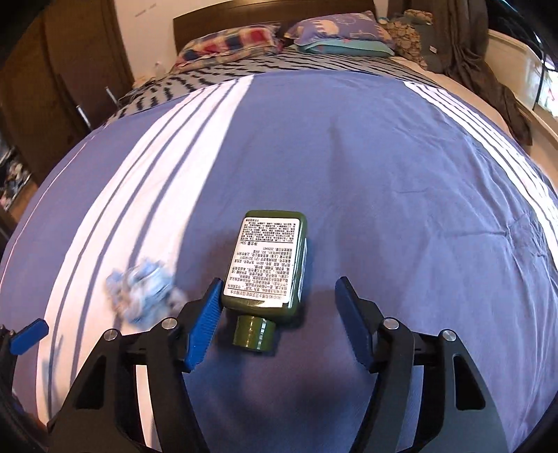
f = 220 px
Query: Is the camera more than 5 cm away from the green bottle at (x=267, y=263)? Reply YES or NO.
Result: YES
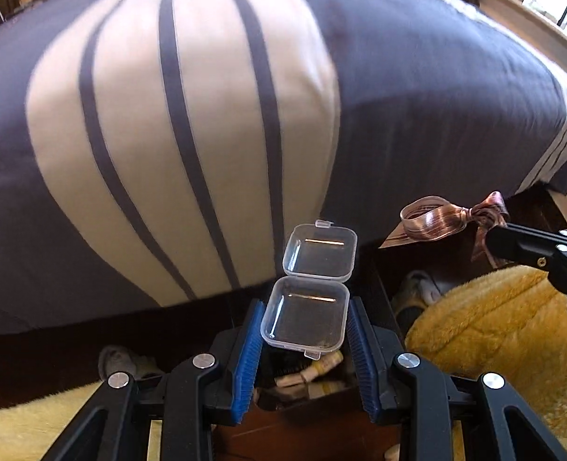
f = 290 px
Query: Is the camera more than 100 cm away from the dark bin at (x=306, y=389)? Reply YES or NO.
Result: NO
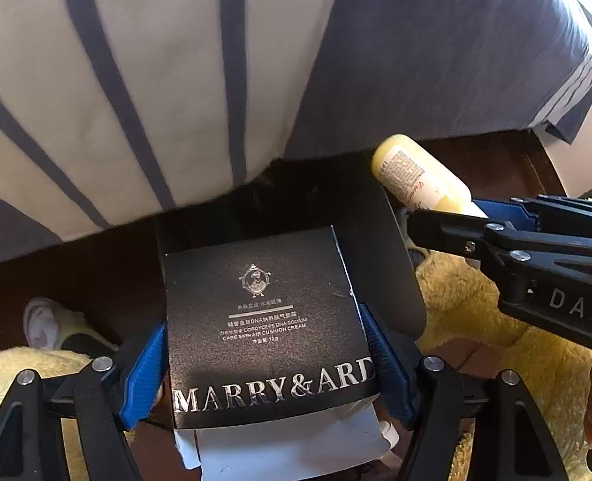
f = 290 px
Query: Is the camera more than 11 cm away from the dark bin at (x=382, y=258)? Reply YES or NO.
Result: YES
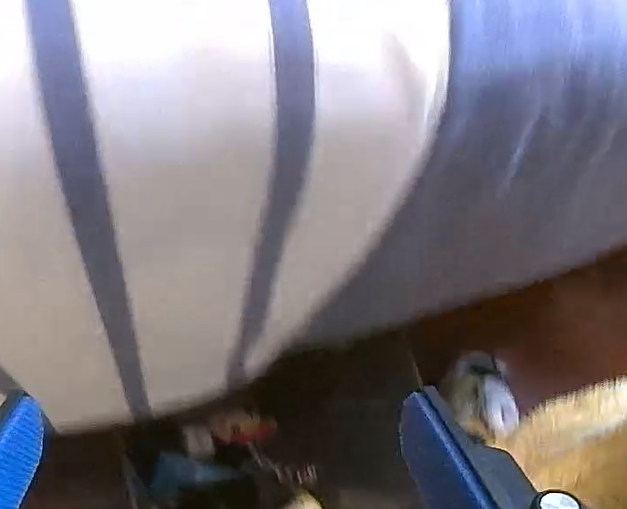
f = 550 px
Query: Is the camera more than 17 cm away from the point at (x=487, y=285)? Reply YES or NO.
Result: YES
